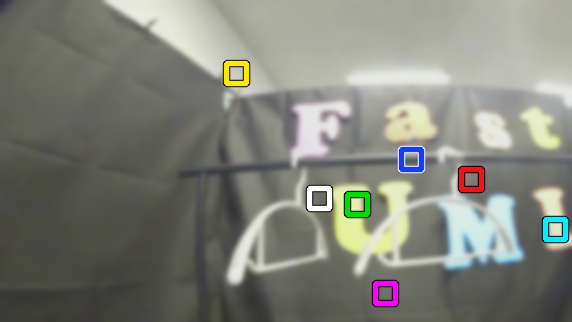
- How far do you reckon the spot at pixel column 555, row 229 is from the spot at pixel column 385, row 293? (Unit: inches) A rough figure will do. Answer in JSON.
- {"value_in": 29}
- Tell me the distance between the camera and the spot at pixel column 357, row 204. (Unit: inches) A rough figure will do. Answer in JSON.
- {"value_in": 42}
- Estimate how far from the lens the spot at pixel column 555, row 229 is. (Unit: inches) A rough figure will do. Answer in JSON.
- {"value_in": 27}
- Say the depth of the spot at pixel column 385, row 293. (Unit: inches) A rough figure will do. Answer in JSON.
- {"value_in": 33}
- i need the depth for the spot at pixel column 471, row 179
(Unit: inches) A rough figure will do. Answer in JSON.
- {"value_in": 37}
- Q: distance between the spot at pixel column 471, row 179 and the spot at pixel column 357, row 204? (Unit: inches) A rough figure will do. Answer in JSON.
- {"value_in": 19}
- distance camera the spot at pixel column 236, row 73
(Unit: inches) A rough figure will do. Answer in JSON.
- {"value_in": 96}
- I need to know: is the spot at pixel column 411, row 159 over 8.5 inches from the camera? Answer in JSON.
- {"value": true}
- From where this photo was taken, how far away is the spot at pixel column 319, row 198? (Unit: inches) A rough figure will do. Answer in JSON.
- {"value_in": 45}
